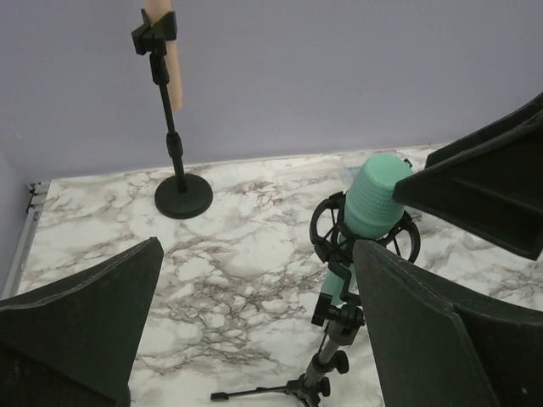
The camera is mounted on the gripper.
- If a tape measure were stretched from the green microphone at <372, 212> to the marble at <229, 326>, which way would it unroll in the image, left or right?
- left
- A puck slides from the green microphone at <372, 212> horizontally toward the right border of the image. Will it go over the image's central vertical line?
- no
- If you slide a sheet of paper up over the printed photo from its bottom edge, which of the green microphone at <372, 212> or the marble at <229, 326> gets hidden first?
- the marble
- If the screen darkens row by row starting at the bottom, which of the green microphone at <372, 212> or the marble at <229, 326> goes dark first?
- the marble
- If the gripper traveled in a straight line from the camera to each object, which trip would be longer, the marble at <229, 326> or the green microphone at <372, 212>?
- the marble
